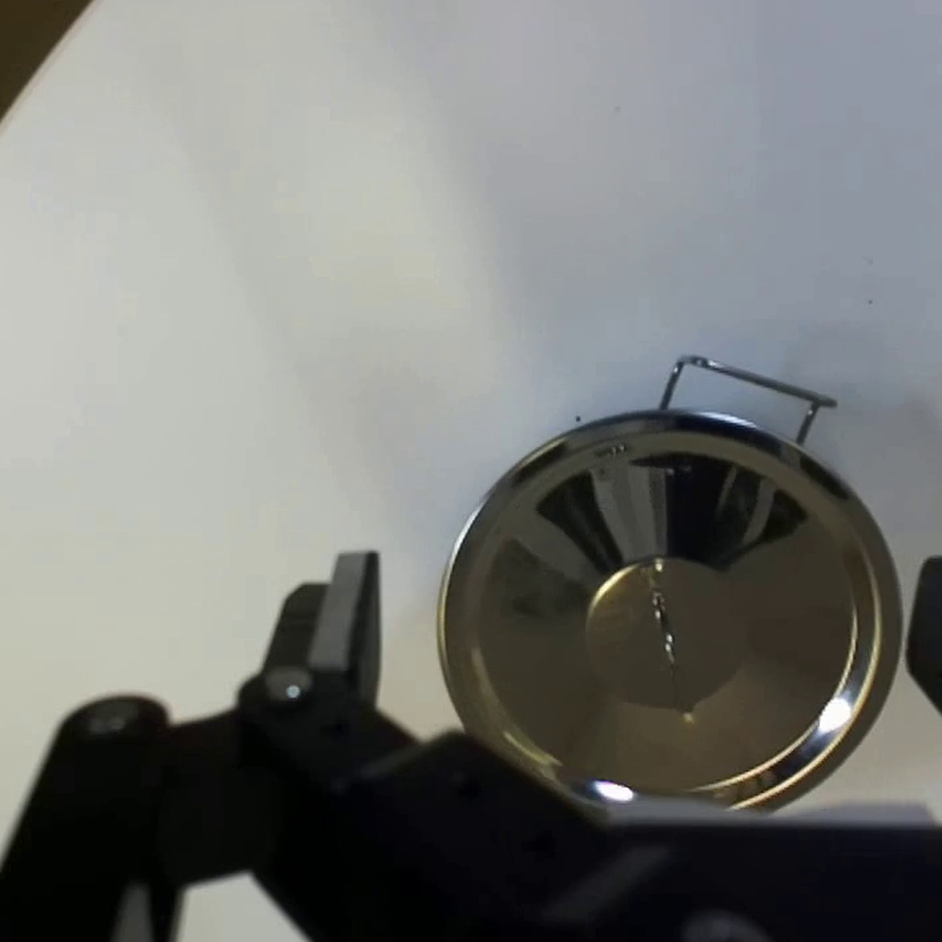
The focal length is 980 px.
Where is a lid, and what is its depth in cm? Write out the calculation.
Pixel: (673, 596)
Edges: (650, 792), (695, 413)
Size in pixels = √((695 - 650)² + (792 - 413)²) = 382 px
True size ≈ 8.8 cm
Depth = focal length · true size / size in pixels = 980 · 8.8 / 382 = 22.6 cm
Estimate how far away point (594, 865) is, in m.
0.082
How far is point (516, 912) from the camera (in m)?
0.079
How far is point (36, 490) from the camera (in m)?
0.264
